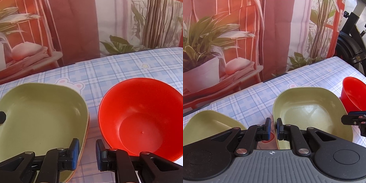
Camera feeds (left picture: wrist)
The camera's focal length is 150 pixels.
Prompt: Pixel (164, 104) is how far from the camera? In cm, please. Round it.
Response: 19 centimetres

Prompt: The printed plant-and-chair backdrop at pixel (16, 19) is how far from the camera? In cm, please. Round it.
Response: 30 centimetres

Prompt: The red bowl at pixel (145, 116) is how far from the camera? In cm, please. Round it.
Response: 21 centimetres

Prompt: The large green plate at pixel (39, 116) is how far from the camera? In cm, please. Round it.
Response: 19 centimetres

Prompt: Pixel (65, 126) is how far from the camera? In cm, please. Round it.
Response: 18 centimetres

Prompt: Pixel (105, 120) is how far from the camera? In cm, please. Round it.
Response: 17 centimetres

